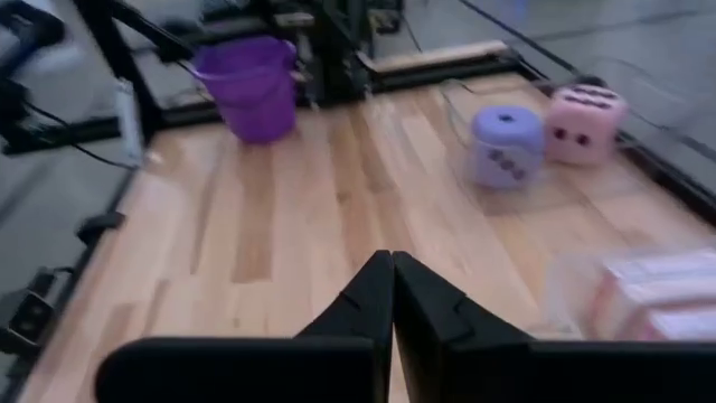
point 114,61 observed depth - 608 millimetres
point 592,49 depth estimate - 2851 millimetres
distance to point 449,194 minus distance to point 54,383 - 144 millimetres
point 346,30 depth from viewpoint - 480 millimetres
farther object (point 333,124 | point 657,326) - point 333,124
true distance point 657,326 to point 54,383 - 512 millimetres
